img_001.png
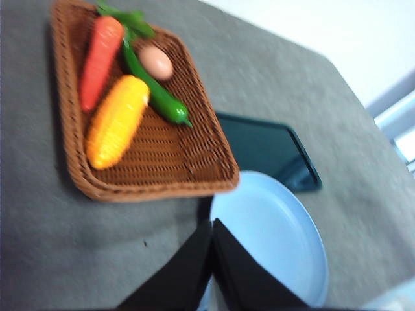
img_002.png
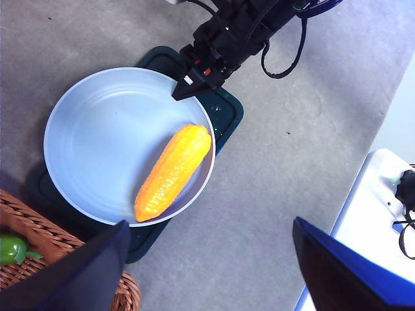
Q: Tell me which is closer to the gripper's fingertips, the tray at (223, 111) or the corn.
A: The corn.
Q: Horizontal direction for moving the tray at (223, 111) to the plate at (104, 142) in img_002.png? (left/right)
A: Left.
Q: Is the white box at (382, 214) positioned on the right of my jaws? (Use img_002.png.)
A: Yes.
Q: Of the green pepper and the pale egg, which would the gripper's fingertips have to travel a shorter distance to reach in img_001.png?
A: The green pepper.
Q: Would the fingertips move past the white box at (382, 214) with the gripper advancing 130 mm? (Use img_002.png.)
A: No.
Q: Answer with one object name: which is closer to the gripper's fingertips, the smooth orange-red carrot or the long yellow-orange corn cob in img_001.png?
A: The long yellow-orange corn cob.
